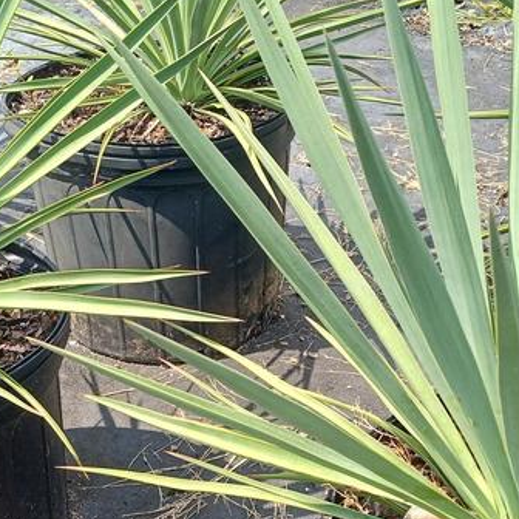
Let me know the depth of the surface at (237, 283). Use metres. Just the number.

2.16

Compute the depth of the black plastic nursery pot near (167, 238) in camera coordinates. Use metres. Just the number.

2.09

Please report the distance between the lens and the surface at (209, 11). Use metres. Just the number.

2.06

